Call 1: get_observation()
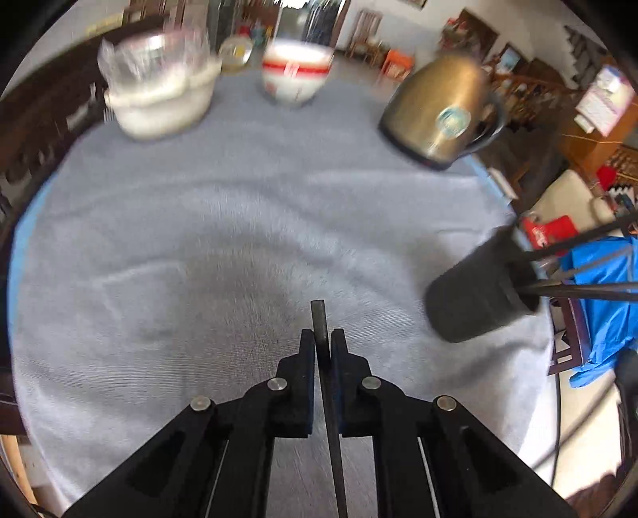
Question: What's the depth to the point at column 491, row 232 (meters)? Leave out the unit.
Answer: 0.329

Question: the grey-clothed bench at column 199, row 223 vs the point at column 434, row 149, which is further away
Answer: point at column 434, row 149

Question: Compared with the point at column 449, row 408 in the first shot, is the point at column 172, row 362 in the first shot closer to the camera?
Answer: nope

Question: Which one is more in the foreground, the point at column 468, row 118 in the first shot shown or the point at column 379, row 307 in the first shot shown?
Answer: point at column 379, row 307 in the first shot shown

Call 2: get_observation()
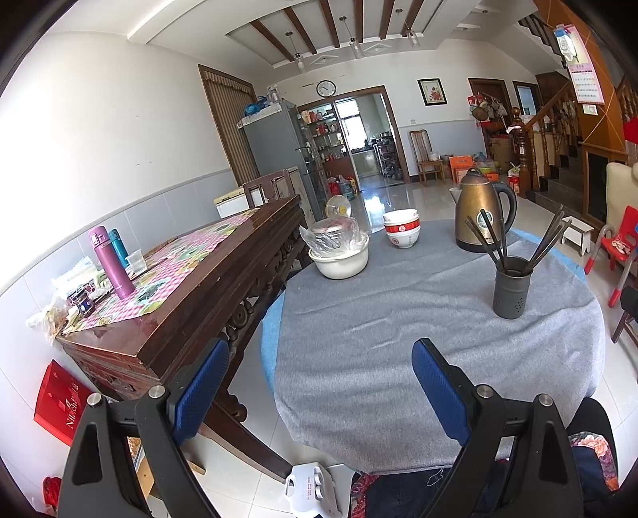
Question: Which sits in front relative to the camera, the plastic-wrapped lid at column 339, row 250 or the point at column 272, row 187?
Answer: plastic-wrapped lid at column 339, row 250

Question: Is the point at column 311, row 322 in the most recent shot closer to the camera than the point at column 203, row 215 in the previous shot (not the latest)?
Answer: nope

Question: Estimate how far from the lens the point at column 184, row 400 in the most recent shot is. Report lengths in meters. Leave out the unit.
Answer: 0.073

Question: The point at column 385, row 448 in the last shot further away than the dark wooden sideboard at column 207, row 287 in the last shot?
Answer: nope

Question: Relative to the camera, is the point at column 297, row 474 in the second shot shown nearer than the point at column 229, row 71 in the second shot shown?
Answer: yep

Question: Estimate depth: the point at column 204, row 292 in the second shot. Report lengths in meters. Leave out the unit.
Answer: 0.455

